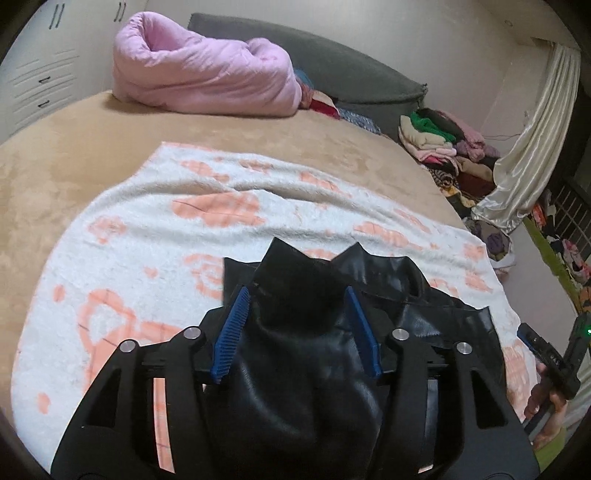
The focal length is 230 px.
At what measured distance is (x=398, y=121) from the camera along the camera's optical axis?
1628 millimetres

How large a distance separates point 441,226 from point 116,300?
32.84 inches

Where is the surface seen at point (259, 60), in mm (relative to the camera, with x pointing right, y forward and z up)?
(-133, 652, 657)

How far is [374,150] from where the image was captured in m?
1.063

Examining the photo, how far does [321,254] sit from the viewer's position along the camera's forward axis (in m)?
0.351

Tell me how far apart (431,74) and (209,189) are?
7.536 feet

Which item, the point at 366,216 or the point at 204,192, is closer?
the point at 204,192

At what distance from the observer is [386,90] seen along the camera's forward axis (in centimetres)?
150.0

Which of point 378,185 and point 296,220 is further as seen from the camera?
point 378,185

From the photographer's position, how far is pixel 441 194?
0.966 m

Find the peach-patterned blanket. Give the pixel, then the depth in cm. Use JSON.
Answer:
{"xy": [140, 236], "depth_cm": 24.9}

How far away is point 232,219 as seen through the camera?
330 millimetres

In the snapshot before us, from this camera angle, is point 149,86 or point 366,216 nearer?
point 366,216

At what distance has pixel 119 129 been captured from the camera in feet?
1.489

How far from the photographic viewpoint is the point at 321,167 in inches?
24.64

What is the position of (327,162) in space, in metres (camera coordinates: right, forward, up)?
(0.097, 0.670, 0.228)

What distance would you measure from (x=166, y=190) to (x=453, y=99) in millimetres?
2500

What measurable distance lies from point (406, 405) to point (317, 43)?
2071mm
